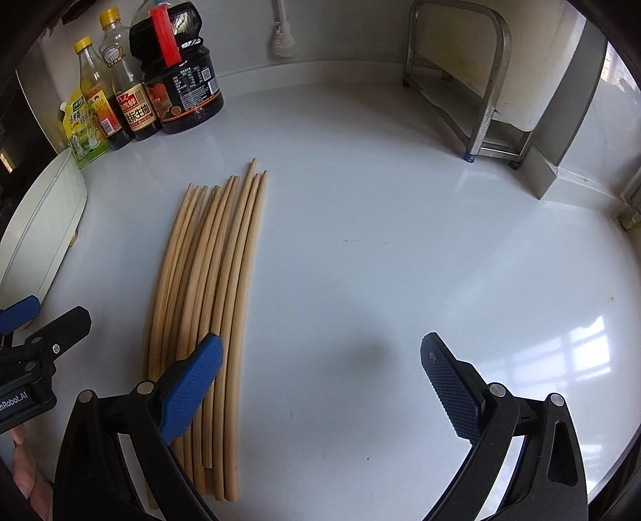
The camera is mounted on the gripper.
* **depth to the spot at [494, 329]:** 12.6cm
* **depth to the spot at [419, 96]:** 27.7cm
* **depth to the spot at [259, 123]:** 24.6cm
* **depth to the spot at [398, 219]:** 16.8cm
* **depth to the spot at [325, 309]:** 14.0cm
